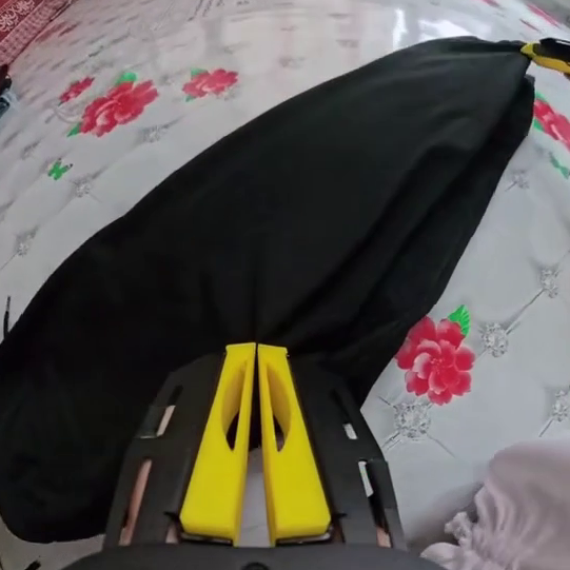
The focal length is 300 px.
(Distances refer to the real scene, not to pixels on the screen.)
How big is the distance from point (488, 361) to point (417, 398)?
0.275 ft

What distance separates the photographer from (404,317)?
0.246 meters

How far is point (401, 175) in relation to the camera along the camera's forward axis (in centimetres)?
28.8

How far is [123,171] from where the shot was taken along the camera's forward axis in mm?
337

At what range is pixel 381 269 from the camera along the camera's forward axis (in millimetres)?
257

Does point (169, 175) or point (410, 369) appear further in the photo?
point (169, 175)

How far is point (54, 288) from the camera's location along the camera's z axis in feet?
0.826

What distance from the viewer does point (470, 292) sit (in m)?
0.262

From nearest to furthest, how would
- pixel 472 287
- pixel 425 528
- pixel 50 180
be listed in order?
1. pixel 425 528
2. pixel 472 287
3. pixel 50 180

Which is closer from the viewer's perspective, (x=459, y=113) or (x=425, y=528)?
(x=425, y=528)

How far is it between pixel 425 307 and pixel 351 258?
0.080 m

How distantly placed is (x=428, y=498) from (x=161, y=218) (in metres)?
0.363

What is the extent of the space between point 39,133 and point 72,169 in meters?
0.195

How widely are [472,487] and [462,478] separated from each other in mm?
17

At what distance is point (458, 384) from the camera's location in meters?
0.233

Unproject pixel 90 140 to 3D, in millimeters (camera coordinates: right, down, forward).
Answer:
(-285, -235, 370)

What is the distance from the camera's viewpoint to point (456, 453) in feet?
0.694

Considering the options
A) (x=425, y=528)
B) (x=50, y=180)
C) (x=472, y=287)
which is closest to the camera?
(x=425, y=528)

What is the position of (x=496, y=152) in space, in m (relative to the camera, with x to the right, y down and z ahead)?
(0.273, -0.185, 0.318)

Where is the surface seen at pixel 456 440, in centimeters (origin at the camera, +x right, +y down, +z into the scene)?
(15.8, 13.1, 21.6)

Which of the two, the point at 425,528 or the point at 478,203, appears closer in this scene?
the point at 425,528

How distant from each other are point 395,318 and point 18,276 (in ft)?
1.500

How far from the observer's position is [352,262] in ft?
0.847
